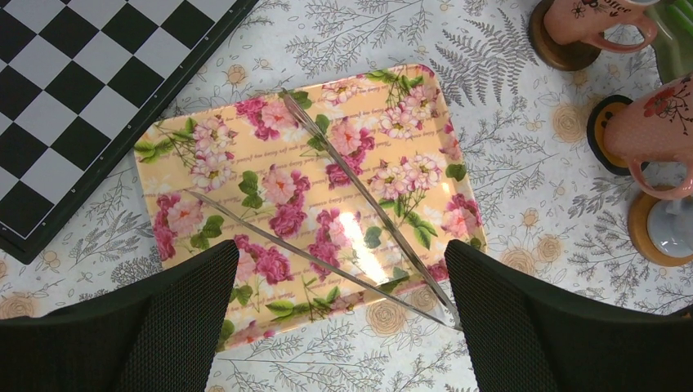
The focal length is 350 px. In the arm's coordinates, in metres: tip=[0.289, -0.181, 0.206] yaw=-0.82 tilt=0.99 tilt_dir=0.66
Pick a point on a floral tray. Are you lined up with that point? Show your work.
Floral tray: pixel (237, 153)
Where the gripper would land, going straight down: (318, 242)
Error right in the image: about -0.078 m
Error up in the image: about 0.084 m
Image right, in the arm's axes = (cos(yaw), sin(yaw)) = (cos(-0.82), sin(-0.82)) = (0.682, -0.731)
Image up, in the arm's axes = (-sin(yaw), cos(yaw)) = (0.731, 0.682)
Move = error right * image right + error up * image up = -0.078 * (0.682, -0.731) + 0.084 * (0.731, 0.682) = (0.008, 0.114) m
Target = tip + move = (0.289, -0.181) + (0.008, 0.114) = (0.297, -0.067) m
Distance to move = sqrt(0.008^2 + 0.114^2) = 0.114 m
Lined up (within 0.02 m)? 0.114 >= 0.02, so no
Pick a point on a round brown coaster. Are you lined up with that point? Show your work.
Round brown coaster: pixel (569, 57)
Where the gripper would land, going straight down: (318, 242)
Error right in the image: about 0.274 m
Error up in the image: about 0.203 m
Image right, in the arm's axes = (cos(yaw), sin(yaw)) = (cos(-0.82), sin(-0.82)) = (0.682, -0.731)
Image up, in the arm's axes = (-sin(yaw), cos(yaw)) = (0.731, 0.682)
Move = error right * image right + error up * image up = 0.274 * (0.682, -0.731) + 0.203 * (0.731, 0.682) = (0.335, -0.062) m
Target = tip + move = (0.289, -0.181) + (0.335, -0.062) = (0.624, -0.243) m
Distance to move = sqrt(0.335^2 + (-0.062)^2) = 0.341 m
Lined up (within 0.02 m)? 0.341 >= 0.02, so no
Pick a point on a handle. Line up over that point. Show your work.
Handle: pixel (643, 22)
Where the gripper would land, going straight down: (318, 242)
Error right in the image: about 0.292 m
Error up in the image: about 0.202 m
Image right, in the arm's axes = (cos(yaw), sin(yaw)) = (cos(-0.82), sin(-0.82)) = (0.682, -0.731)
Image up, in the arm's axes = (-sin(yaw), cos(yaw)) = (0.731, 0.682)
Move = error right * image right + error up * image up = 0.292 * (0.682, -0.731) + 0.202 * (0.731, 0.682) = (0.347, -0.076) m
Target = tip + move = (0.289, -0.181) + (0.347, -0.076) = (0.636, -0.257) m
Distance to move = sqrt(0.347^2 + (-0.076)^2) = 0.355 m
Lined up already (within 0.02 m)? 0.355 >= 0.02, so no
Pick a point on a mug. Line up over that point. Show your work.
Mug: pixel (576, 18)
Where the gripper would land, going straight down: (318, 242)
Error right in the image: about 0.248 m
Error up in the image: about 0.219 m
Image right, in the arm's axes = (cos(yaw), sin(yaw)) = (cos(-0.82), sin(-0.82)) = (0.682, -0.731)
Image up, in the arm's axes = (-sin(yaw), cos(yaw)) = (0.731, 0.682)
Move = error right * image right + error up * image up = 0.248 * (0.682, -0.731) + 0.219 * (0.731, 0.682) = (0.329, -0.032) m
Target = tip + move = (0.289, -0.181) + (0.329, -0.032) = (0.618, -0.213) m
Distance to move = sqrt(0.329^2 + (-0.032)^2) = 0.331 m
Lined up already (within 0.02 m)? 0.331 >= 0.02, so no
